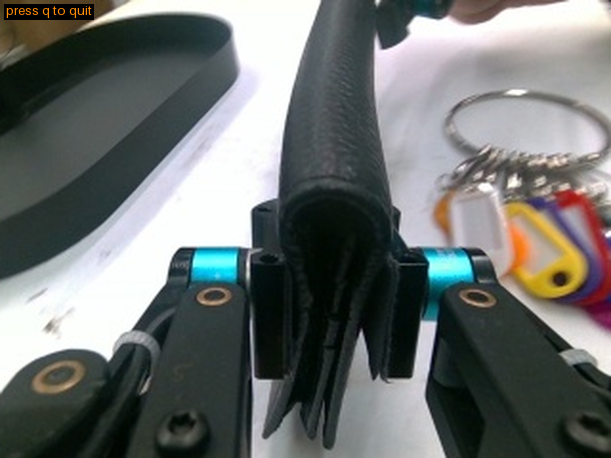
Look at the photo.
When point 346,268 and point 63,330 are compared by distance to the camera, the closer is point 346,268.
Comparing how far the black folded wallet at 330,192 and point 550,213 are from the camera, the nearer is the black folded wallet at 330,192.
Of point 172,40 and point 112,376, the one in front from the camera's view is point 112,376.
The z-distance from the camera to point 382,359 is 9 cm.
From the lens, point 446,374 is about 8 cm away.
